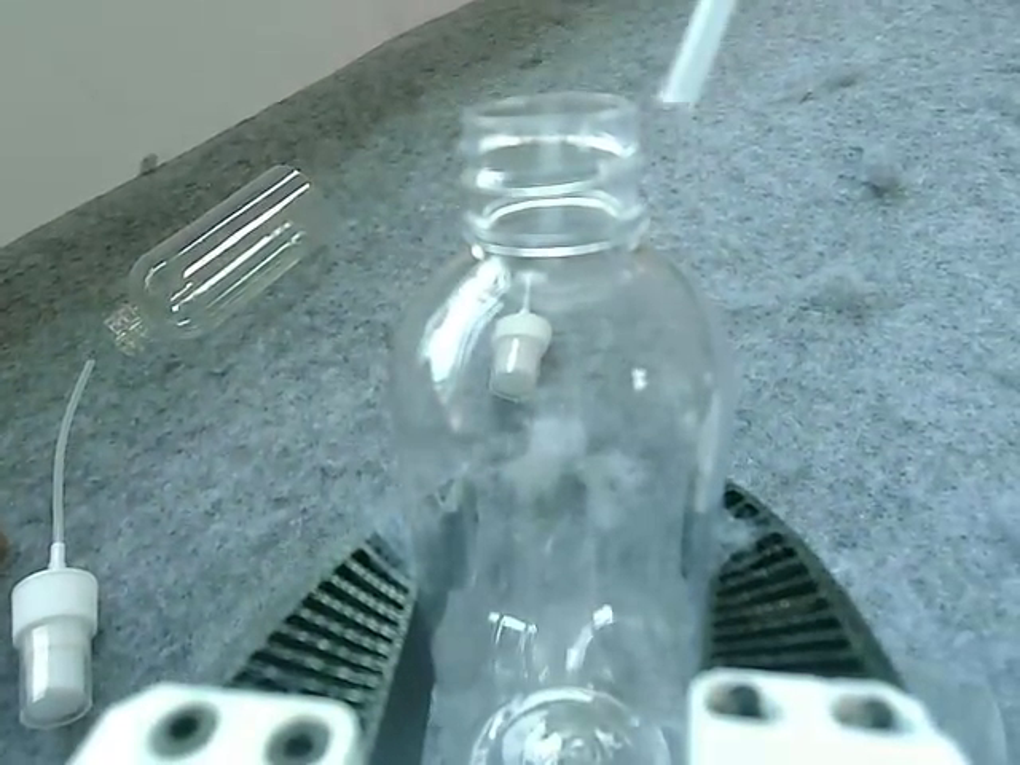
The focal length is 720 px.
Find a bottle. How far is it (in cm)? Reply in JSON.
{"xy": [220, 262], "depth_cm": 37.4}
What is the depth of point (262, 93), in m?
0.489
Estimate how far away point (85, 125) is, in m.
0.416
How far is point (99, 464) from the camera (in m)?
0.281
